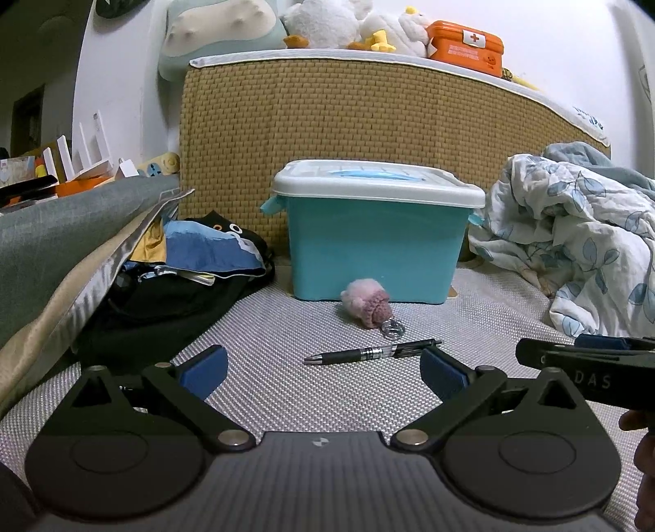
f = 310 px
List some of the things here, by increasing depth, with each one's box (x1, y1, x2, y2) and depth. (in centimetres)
- black bag: [75, 212, 274, 375], 25.1 cm
- black pen: [304, 339, 442, 365], 29.1 cm
- gray fabric mat: [0, 263, 644, 531], 32.5 cm
- pink plush keychain: [341, 279, 405, 340], 33.5 cm
- teal plastic storage box: [262, 160, 485, 304], 35.4 cm
- blue cloth: [164, 220, 265, 274], 39.9 cm
- orange first aid box: [427, 20, 504, 77], 51.7 cm
- white plush toy: [360, 7, 431, 58], 52.3 cm
- white plush toy: [281, 0, 372, 49], 52.5 cm

